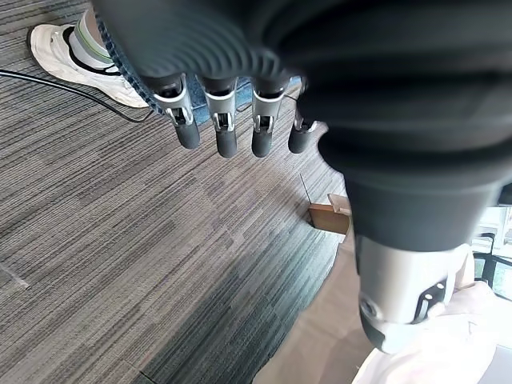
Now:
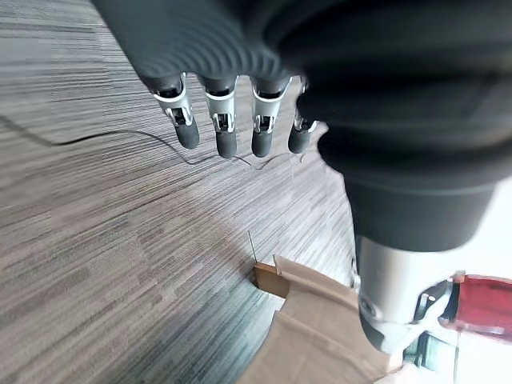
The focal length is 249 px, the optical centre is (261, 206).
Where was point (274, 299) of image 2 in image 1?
[331, 237]
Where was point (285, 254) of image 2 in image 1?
[339, 191]
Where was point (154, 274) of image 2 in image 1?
[223, 221]
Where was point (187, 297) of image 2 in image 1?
[253, 239]
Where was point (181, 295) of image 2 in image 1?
[248, 238]
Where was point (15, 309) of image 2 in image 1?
[127, 257]
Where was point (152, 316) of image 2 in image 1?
[228, 256]
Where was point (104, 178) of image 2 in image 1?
[168, 140]
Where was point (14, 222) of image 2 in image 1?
[109, 188]
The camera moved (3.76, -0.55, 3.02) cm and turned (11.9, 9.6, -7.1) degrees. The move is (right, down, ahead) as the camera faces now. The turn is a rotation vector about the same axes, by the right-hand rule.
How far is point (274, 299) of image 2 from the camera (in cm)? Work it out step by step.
Match in image 1: (331, 237)
Lens distortion: small
Without the rotation = (331, 237) rotated by (-11.9, -9.6, 7.1) degrees = (282, 296)
Parallax in x = 282 - 274 = 8 px, too small to triangulate
Depth ~ 113.8 cm
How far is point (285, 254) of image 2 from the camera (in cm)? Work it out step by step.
Match in image 1: (339, 191)
Lens distortion: small
Without the rotation = (339, 191) rotated by (-11.9, -9.6, 7.1) degrees = (294, 250)
Parallax in x = 294 - 285 = 9 px, too small to triangulate
Depth ~ 119.2 cm
